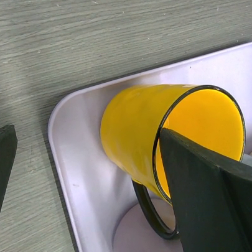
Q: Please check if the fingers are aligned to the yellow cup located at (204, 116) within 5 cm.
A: No.
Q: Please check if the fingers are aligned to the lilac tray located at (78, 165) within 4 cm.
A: No.
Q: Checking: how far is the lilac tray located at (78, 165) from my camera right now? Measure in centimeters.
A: 22.2 cm.
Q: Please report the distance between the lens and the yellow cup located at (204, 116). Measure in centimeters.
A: 20.3 cm.
